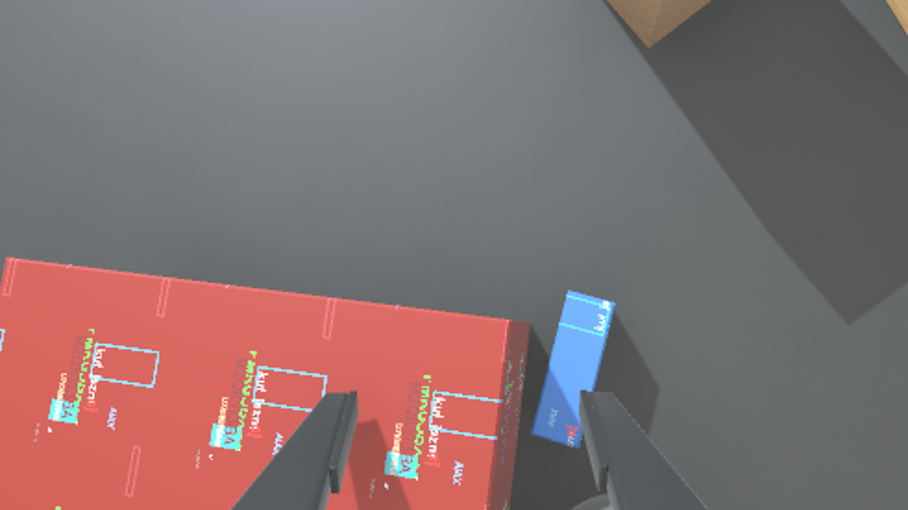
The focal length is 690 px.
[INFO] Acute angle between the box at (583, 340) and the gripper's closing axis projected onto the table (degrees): 74
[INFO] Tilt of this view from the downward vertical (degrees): 11
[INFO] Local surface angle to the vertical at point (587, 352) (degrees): 90
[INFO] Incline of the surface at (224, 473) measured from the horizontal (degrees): 0
